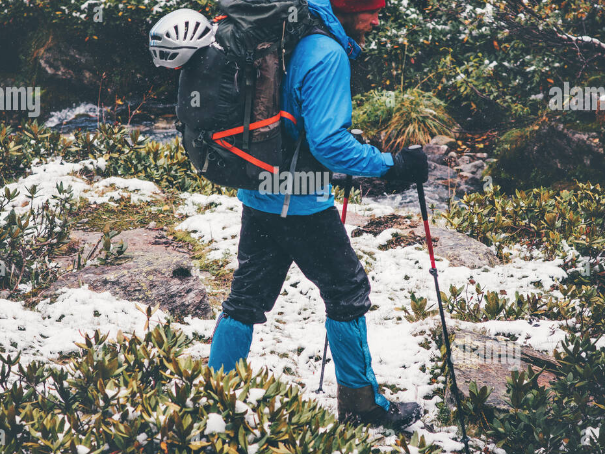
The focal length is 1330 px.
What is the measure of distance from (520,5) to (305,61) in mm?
13333

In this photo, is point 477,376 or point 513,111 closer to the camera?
point 477,376

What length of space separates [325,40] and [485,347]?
404cm

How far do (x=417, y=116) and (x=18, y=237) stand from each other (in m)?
8.45

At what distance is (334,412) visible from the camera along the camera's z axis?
9.22 metres

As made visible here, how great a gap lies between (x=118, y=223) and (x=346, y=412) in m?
6.88

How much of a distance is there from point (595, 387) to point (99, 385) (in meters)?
3.76

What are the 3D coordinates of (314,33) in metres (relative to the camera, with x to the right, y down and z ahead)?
(0.06, -1.06, 7.31)

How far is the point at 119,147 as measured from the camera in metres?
17.5

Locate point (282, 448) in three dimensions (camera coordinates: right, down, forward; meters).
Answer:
(-0.10, 1.10, 6.65)

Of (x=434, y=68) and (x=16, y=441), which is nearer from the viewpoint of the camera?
(x=16, y=441)

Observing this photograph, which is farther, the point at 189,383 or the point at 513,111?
the point at 513,111

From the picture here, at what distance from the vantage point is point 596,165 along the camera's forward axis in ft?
56.2

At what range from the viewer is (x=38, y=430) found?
22.6ft

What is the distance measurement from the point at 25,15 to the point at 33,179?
6.88m

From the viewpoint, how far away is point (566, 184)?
17.2 meters

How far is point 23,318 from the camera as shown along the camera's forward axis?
1086 cm

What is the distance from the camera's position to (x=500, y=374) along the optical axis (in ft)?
32.4

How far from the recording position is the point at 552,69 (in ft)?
63.8

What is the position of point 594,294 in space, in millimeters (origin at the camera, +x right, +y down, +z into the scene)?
(2659, 619, 12165)

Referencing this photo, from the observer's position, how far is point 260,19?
705cm

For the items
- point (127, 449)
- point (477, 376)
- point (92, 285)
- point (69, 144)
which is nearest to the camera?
point (127, 449)

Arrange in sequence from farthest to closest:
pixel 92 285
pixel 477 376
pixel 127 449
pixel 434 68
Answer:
1. pixel 434 68
2. pixel 92 285
3. pixel 477 376
4. pixel 127 449
